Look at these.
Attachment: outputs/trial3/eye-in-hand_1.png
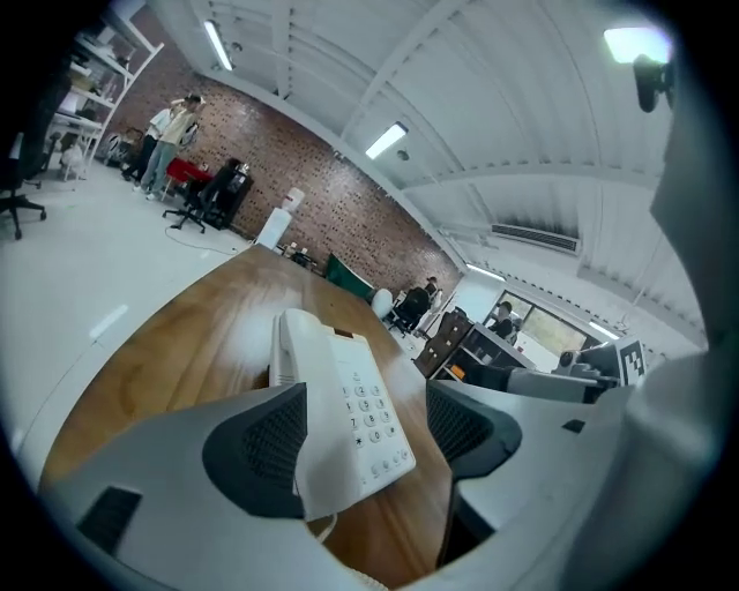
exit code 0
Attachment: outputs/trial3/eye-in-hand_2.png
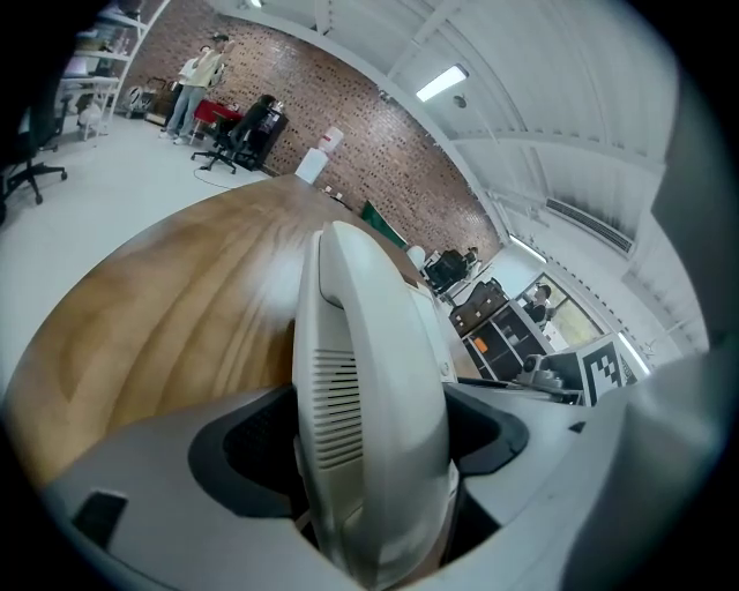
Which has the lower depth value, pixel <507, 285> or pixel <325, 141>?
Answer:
pixel <325, 141>
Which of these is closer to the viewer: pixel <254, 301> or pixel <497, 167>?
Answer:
pixel <254, 301>
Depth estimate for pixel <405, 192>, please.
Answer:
3.15 m
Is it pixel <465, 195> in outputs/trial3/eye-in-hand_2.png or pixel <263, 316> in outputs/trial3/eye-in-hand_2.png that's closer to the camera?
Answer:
pixel <263, 316> in outputs/trial3/eye-in-hand_2.png
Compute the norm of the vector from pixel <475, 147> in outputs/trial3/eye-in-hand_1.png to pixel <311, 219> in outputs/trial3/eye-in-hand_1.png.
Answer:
2.91 m
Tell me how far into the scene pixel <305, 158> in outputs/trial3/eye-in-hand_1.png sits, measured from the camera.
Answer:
2.65 m
